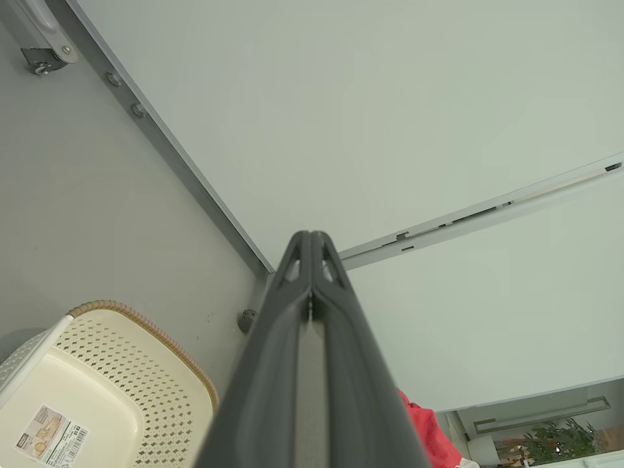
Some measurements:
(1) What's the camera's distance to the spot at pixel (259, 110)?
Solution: It's 75.2 cm away.
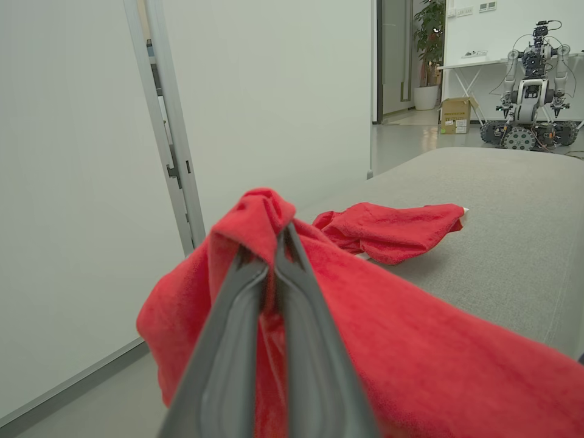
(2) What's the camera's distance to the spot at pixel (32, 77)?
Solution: It's 51.7 cm away.
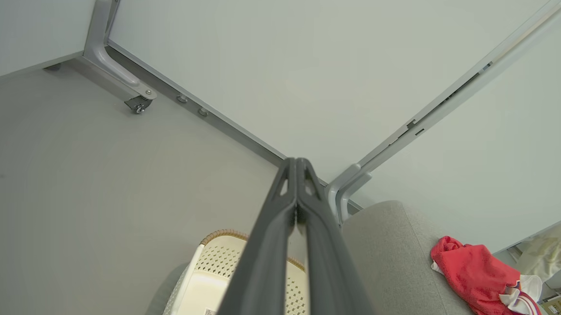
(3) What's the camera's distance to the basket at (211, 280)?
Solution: It's 54.4 cm away.
